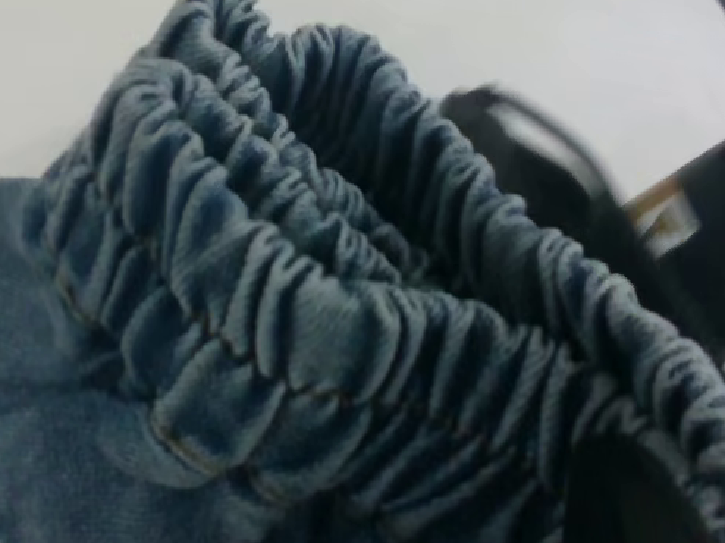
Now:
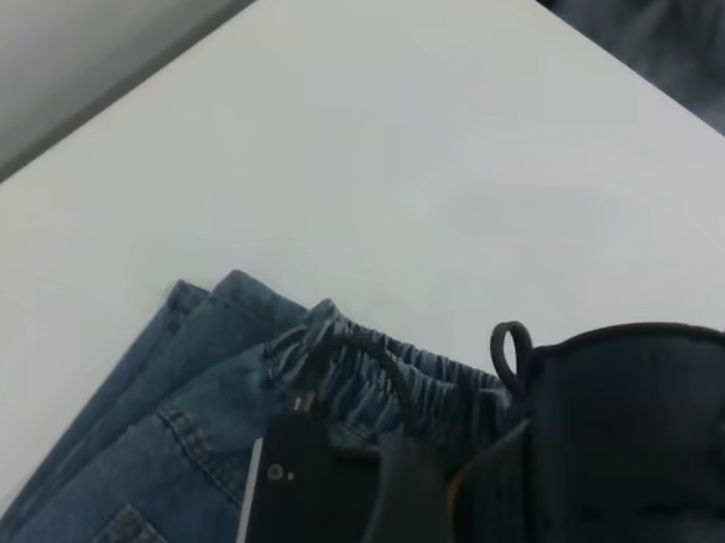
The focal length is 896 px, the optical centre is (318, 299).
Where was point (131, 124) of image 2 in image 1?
out of view
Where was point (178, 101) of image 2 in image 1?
out of view
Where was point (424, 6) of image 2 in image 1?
out of view
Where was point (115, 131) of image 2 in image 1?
out of view
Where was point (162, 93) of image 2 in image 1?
out of view
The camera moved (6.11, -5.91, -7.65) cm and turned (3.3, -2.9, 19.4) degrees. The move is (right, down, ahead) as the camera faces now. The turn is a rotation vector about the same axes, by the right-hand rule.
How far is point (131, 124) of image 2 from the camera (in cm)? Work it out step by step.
In image 1: out of view, so can't triangulate
Depth ≈ 58.4 cm
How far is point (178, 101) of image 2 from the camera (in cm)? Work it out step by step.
In image 1: out of view, so can't triangulate
Depth ≈ 60.2 cm
